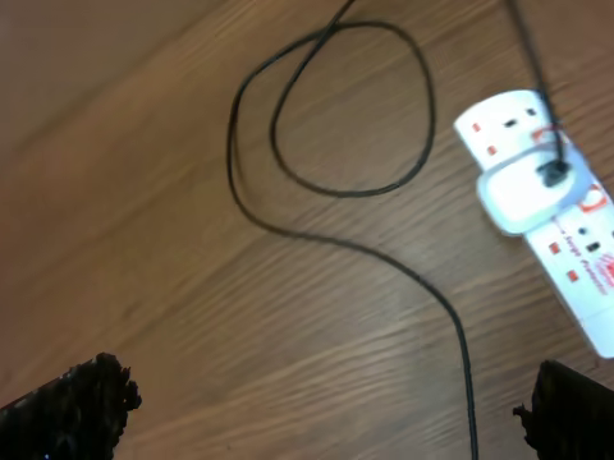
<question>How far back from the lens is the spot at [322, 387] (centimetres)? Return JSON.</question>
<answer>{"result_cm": 35.8}</answer>
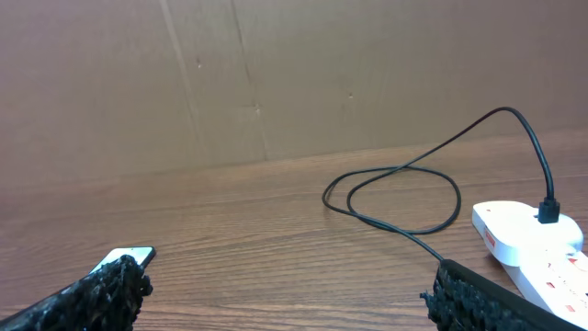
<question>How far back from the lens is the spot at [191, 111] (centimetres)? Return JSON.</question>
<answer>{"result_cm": 63.3}</answer>
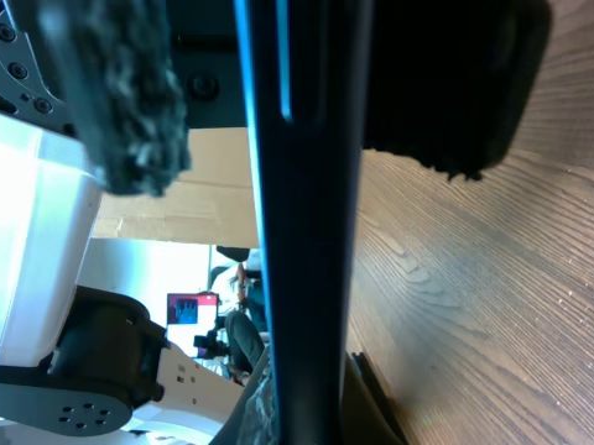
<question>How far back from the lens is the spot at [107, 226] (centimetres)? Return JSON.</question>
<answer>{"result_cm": 92.2}</answer>
